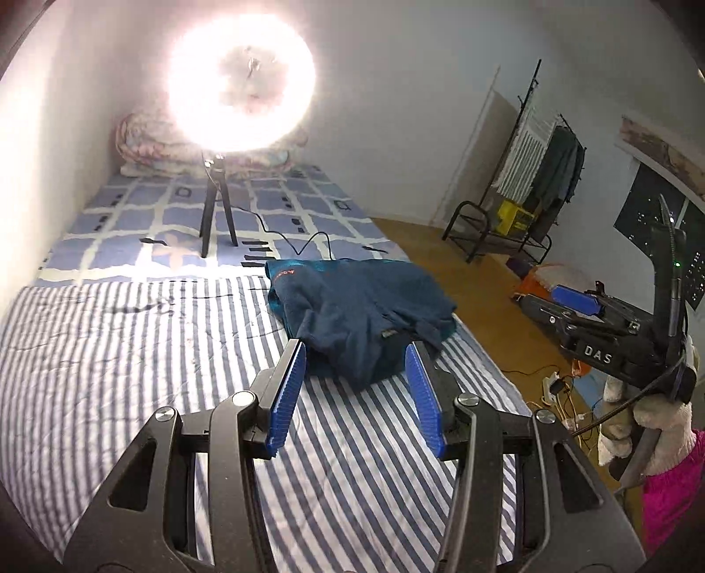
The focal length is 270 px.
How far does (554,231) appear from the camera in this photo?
2473mm

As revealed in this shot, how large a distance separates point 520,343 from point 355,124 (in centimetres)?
155.1

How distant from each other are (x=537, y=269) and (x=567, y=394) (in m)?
0.824

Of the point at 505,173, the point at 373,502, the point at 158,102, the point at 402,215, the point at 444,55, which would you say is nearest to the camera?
the point at 373,502

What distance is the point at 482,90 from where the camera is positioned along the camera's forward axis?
156.2cm

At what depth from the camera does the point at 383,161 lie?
5.508 ft

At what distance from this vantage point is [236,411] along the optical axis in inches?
2.75

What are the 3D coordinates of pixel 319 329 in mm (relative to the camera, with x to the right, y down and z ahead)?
(-48, 68, 366)

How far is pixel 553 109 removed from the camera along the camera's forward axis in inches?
55.49

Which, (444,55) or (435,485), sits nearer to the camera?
(435,485)

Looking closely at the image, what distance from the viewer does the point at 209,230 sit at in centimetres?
50.5

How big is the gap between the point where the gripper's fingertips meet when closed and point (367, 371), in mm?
240

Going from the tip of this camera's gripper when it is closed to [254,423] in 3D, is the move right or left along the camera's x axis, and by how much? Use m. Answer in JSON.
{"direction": "left", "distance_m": 0.031}

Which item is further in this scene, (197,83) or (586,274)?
(586,274)

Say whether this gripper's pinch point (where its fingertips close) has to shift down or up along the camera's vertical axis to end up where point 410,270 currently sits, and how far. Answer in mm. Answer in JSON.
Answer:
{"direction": "up", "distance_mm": 53}

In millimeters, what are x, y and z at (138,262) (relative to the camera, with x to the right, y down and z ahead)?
(-435, -34, 418)

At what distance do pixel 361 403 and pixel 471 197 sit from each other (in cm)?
232.2

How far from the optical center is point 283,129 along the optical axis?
17.41 inches

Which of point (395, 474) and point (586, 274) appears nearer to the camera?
point (395, 474)

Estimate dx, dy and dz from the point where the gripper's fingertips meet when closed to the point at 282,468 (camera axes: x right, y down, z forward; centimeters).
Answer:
(-8.2, 18.1, 11.8)

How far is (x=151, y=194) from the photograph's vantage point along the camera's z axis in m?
0.644

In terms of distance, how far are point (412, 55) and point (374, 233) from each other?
1.324m

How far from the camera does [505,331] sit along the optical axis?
127.7 cm

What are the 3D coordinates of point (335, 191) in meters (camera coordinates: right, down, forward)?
(-0.083, -0.389, 1.152)

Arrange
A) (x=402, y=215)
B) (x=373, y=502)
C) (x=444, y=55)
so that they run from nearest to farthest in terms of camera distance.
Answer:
1. (x=373, y=502)
2. (x=444, y=55)
3. (x=402, y=215)

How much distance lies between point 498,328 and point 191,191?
1493mm

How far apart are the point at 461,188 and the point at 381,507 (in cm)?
232.5
